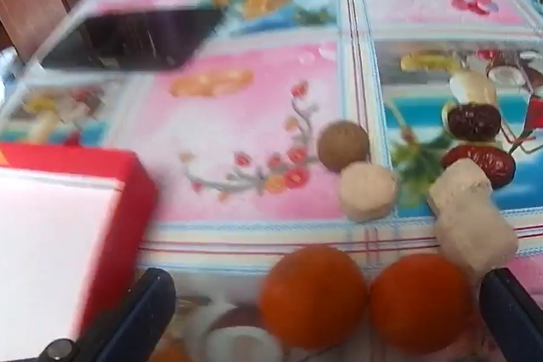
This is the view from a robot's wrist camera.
bigger irl: the orange seen at x=313, y=296 or the brown fruit seen at x=343, y=143?
1. the brown fruit
2. the orange
=> 2
to bring the orange seen at x=313, y=296 to the brown fruit seen at x=343, y=143, closer to camera or farther from camera?
1. closer
2. farther
=> 2
To drag the orange seen at x=313, y=296 across to the brown fruit seen at x=343, y=143, does it go up or down in the image?
1. up
2. down
=> 1
